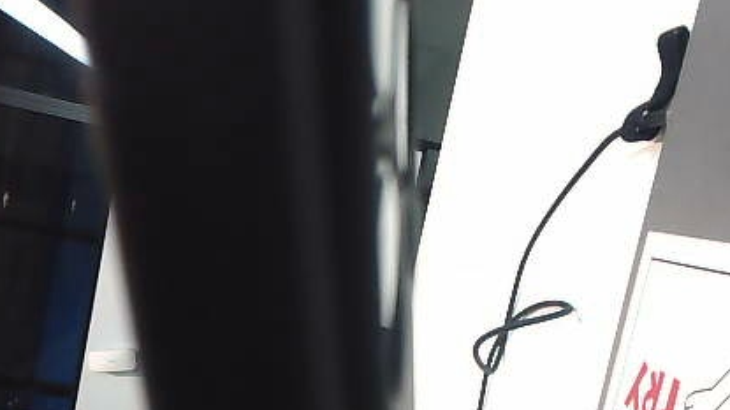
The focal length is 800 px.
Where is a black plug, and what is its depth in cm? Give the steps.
Pixel: (644, 125)
Opposite edges: (638, 139), (684, 27)
Span in the image = sqrt((684 - 638)^2 + (139 - 27)^2) = 121 px
Actual span ≈ 4.8 cm
Distance = focal length * actual span / span in the image = 800 * 4.8 / 121 = 31.7 cm
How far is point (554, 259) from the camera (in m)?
0.437
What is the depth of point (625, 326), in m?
0.288
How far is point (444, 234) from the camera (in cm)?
73.4
